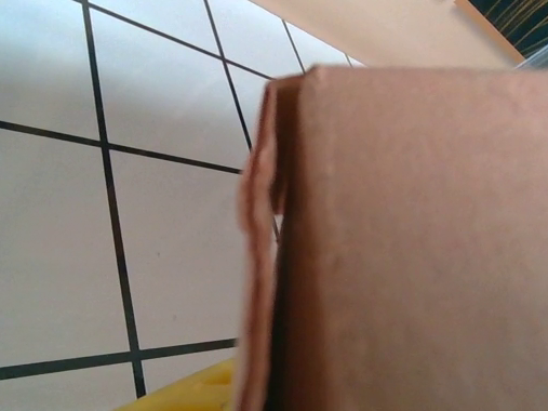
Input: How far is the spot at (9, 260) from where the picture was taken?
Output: 14.7 cm
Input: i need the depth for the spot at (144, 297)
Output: 17.5 cm
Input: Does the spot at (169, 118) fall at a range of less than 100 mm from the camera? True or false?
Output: false
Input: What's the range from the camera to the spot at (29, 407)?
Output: 12.8 cm
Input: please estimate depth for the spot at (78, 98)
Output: 20.5 cm
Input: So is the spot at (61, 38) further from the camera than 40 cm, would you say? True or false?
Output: false
